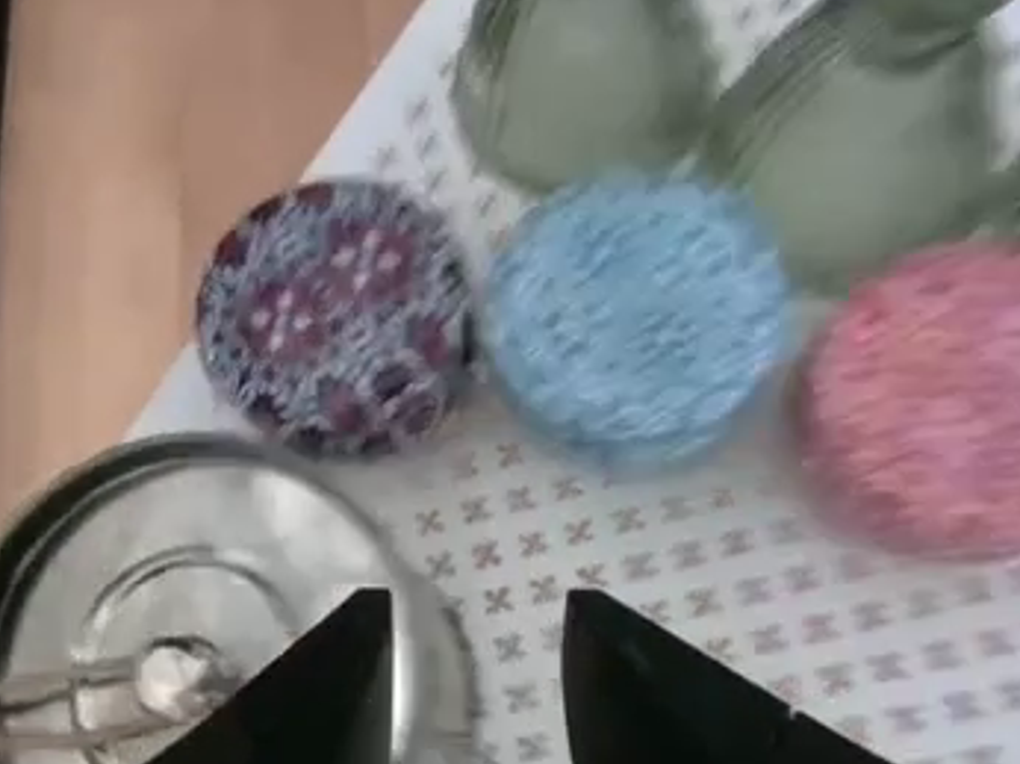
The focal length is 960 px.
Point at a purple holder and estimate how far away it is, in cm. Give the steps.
Location: (337, 308)
Edge pixels: (196, 317), (473, 317)
Apparent size = 473 - 196 = 277 px
Physical size ≈ 6.2 cm
Distance = focal length * physical size / apparent size = 960 * 6.2 / 277 = 21.5 cm
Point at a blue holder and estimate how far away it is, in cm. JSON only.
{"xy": [641, 314], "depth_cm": 19.7}
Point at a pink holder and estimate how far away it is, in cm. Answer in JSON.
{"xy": [983, 393], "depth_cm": 18.1}
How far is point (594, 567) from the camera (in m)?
0.224
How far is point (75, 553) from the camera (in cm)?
20.6
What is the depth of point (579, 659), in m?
0.097
